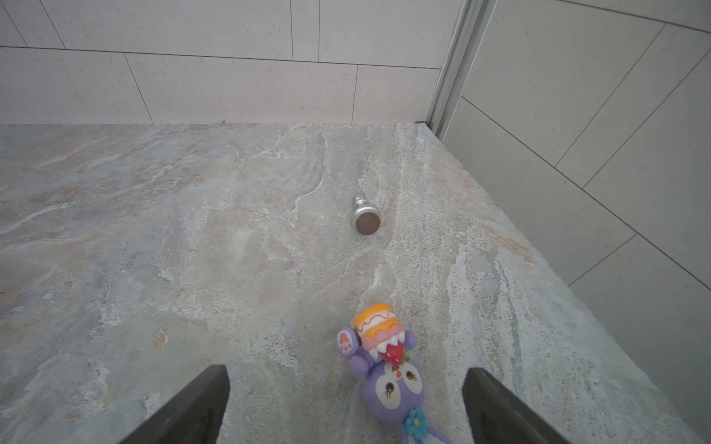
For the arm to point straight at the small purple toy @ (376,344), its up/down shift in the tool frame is 2.4 cm down.
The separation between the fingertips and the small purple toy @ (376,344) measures 4.6 cm.
